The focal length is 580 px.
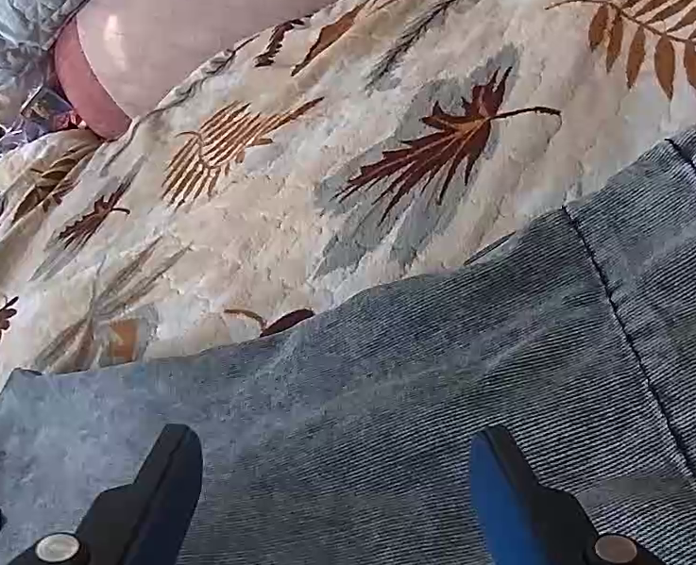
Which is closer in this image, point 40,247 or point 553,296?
point 553,296

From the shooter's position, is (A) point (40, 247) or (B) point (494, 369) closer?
(B) point (494, 369)

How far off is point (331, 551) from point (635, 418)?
0.10 m

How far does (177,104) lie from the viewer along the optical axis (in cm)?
65.2

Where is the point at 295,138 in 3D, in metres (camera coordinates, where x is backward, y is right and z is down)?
(-0.409, -0.038, -0.104)

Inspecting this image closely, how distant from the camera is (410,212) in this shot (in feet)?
0.96

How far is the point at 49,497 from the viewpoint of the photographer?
271 mm

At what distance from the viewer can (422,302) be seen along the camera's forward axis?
224 mm

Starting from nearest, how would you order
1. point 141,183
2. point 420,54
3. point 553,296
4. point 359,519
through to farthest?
point 359,519 < point 553,296 < point 420,54 < point 141,183

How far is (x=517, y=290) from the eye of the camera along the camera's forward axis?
0.21 metres

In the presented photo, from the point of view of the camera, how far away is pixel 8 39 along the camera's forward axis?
0.69 m

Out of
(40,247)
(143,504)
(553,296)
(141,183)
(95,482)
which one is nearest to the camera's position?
(143,504)

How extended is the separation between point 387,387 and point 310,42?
0.44m

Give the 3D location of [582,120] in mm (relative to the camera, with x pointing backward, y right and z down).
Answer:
(-265, 117, -81)

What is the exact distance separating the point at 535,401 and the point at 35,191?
0.74 meters

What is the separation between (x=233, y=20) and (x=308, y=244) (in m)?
0.46

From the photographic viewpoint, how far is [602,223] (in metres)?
0.20

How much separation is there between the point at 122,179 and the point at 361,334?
1.409ft

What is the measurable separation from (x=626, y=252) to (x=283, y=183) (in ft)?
0.80

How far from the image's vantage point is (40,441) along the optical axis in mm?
312

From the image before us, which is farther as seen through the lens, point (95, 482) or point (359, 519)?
point (95, 482)

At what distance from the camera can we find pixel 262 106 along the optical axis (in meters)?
0.48

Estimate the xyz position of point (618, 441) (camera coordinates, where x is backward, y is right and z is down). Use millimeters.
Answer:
(-149, 78, 46)
